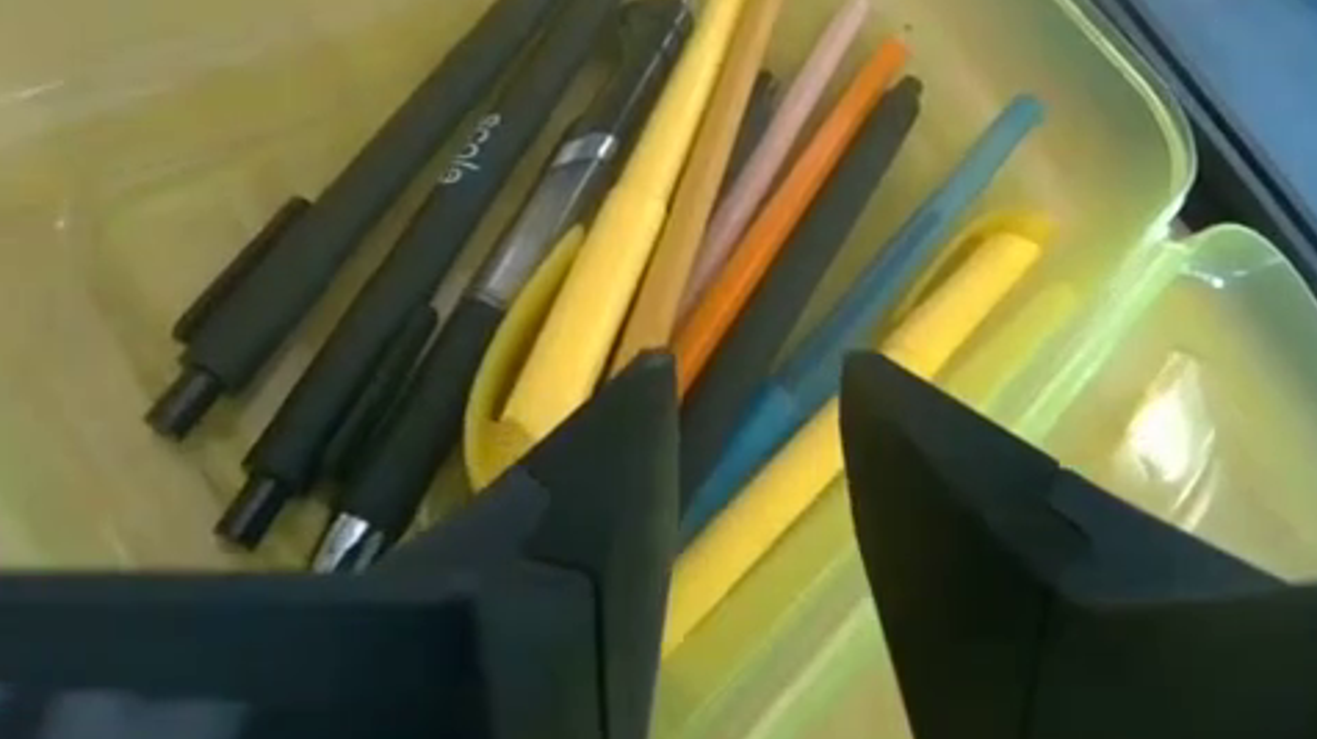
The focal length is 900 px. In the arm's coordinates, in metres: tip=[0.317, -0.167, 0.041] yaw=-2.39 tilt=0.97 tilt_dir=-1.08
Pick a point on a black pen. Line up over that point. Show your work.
Black pen: at (391, 477)
Spot straight below the gripper: (636, 514)
Error right in the picture ≈ -0.040 m
Error up in the picture ≈ -0.001 m
Picture right, in the arm's axes = (cos(yaw), sin(yaw)) = (cos(-2.39), sin(-2.39)) = (-0.731, -0.683)
Picture up, in the arm's axes = (-sin(yaw), cos(yaw)) = (0.683, -0.731)
Move = error right × picture right + error up × picture up = -0.040 × (-0.731, -0.683) + (-0.001) × (0.683, -0.731) = (0.029, 0.028) m
Goal = tip + move = (0.317, -0.167) + (0.029, 0.028) = (0.346, -0.139) m
Length of the move = √(0.029² + 0.028²) = 0.040 m
Lined up to begin with (within 0.02 m)? 0.040 ≥ 0.02, so no
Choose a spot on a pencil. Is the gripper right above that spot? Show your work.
Pencil: at (648, 325)
Spot straight below the gripper: (636, 514)
Error right in the picture ≈ -0.004 m
Error up in the picture ≈ 0.026 m
Picture right, in the arm's axes = (cos(yaw), sin(yaw)) = (cos(-2.39), sin(-2.39)) = (-0.731, -0.683)
Picture up, in the arm's axes = (-sin(yaw), cos(yaw)) = (0.683, -0.731)
Move = error right × picture right + error up × picture up = -0.004 × (-0.731, -0.683) + 0.026 × (0.683, -0.731) = (0.021, -0.016) m
Goal = tip + move = (0.317, -0.167) + (0.021, -0.016) = (0.338, -0.183) m
Length of the move = √(0.021² + (-0.016)²) = 0.026 m
Lined up (within 0.02 m)? 0.026 ≥ 0.02, so no
